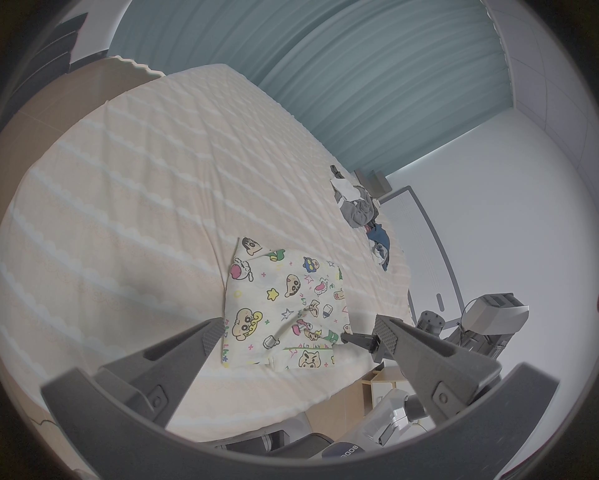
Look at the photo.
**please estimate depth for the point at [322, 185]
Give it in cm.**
Its depth is about 74.9 cm.

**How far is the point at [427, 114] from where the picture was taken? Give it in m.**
It's about 1.085 m away.

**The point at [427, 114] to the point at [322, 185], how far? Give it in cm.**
Close to 158.0 cm.

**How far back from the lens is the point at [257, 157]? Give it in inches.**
Around 18.1 in.

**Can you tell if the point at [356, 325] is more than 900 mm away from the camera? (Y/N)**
N

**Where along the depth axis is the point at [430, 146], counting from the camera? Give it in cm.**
I'd estimate 141.1 cm.

